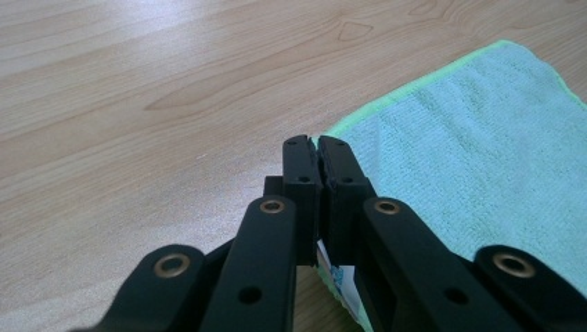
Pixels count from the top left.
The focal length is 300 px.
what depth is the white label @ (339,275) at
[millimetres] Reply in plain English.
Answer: The distance between the lens and the white label @ (339,275) is 108 millimetres.
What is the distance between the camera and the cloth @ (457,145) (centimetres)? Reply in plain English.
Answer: The estimated depth of the cloth @ (457,145) from the camera is 17.5 centimetres.
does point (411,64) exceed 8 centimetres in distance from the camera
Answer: yep
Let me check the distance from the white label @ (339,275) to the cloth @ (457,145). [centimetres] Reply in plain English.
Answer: As the crow flies, the white label @ (339,275) to the cloth @ (457,145) is 11.6 centimetres.
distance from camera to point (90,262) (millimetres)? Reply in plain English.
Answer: The distance between the lens and point (90,262) is 116 millimetres.
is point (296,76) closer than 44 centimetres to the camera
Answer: yep
